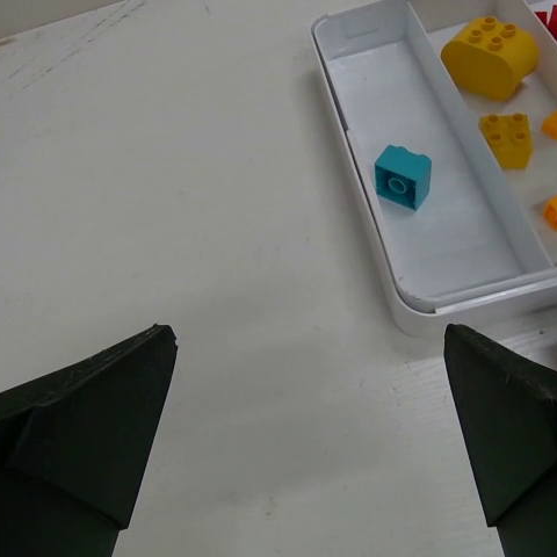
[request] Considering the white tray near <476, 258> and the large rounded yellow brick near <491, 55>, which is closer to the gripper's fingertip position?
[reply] white tray
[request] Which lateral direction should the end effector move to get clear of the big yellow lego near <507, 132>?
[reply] left
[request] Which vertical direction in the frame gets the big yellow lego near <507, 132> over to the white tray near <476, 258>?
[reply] down
